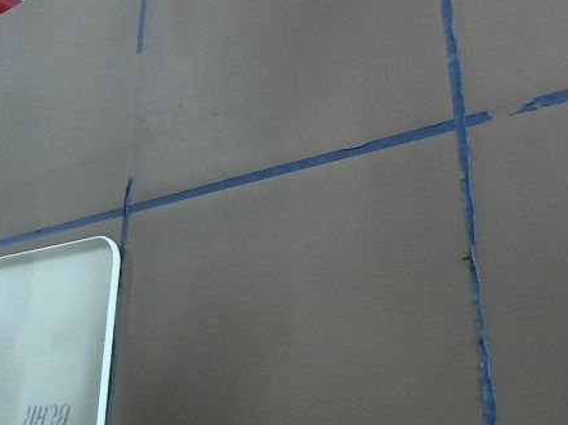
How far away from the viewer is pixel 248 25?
0.655 meters

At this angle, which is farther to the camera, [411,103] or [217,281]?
[217,281]

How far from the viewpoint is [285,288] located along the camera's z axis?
0.541 metres

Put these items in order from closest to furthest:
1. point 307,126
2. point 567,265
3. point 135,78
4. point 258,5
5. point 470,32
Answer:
1. point 567,265
2. point 470,32
3. point 307,126
4. point 258,5
5. point 135,78

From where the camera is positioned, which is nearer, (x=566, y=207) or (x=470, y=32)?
(x=566, y=207)

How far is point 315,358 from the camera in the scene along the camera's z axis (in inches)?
19.93

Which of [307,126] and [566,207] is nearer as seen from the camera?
[566,207]

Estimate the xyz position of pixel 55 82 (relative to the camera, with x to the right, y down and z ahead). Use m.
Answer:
(-0.319, -0.183, 0.859)

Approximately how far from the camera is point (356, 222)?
1.685ft

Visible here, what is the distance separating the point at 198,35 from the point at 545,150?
0.432m

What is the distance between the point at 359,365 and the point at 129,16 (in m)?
0.561

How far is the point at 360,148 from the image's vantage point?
0.529 m

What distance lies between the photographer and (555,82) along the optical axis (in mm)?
437

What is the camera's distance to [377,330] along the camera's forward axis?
0.478 metres

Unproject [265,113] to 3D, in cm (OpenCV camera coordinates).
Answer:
(-1.9, -10.1, 60.8)

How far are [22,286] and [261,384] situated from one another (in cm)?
40.1

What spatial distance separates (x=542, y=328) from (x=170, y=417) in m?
0.362

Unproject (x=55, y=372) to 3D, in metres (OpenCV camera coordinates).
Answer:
(-0.257, 0.182, 0.701)

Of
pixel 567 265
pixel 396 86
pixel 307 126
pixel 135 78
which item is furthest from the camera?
pixel 135 78

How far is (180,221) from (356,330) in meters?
0.246

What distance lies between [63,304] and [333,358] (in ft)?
1.232

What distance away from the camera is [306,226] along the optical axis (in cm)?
54.4

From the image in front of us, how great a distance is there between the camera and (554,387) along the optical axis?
390 mm
